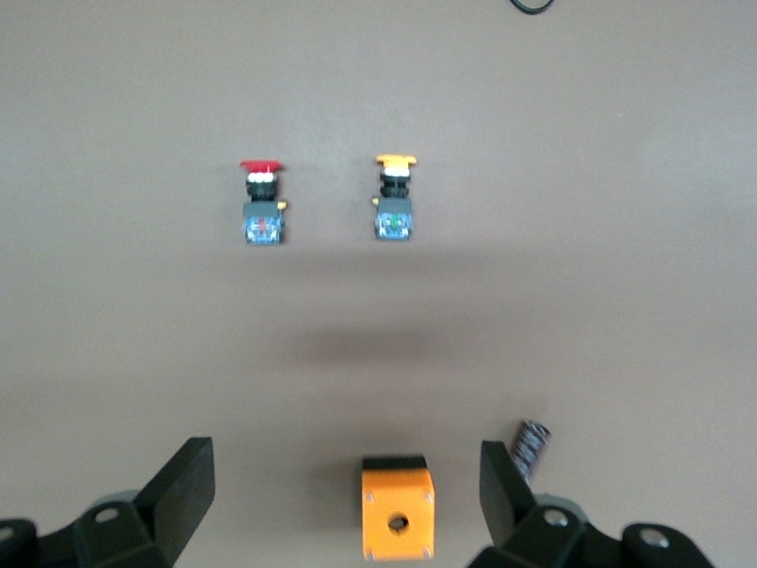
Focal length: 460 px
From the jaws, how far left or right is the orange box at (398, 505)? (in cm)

3.0 cm to the right to line up with the orange box at (398, 505).

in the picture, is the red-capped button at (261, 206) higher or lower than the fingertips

In the picture, the red-capped button at (261, 206) appears higher than the fingertips.

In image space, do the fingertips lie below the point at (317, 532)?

No.

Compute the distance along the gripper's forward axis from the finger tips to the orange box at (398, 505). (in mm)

276 mm or so.

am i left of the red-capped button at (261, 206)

no

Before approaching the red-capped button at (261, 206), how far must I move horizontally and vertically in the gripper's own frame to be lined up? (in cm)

The in-plane displacement from the gripper axis to the red-capped button at (261, 206) amounts to 9.9 cm to the left and 10.3 cm up.

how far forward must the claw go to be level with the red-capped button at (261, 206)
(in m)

Close to 0.281 m.

